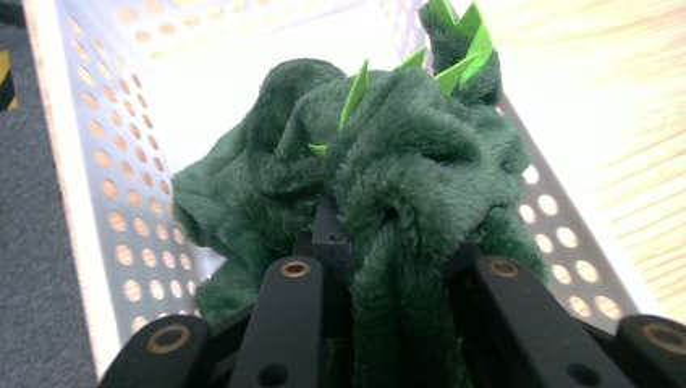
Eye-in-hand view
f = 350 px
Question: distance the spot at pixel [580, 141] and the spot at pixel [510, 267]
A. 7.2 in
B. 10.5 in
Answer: A.

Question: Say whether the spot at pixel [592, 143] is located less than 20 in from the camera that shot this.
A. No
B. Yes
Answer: B.

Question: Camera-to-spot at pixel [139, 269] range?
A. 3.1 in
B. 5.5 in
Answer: B.

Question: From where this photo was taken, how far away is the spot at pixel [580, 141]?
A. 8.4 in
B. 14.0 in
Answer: A.

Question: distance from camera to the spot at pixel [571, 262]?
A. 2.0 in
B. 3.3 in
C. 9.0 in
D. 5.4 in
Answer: D.

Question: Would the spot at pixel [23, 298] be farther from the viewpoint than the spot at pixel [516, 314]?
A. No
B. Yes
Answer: B.

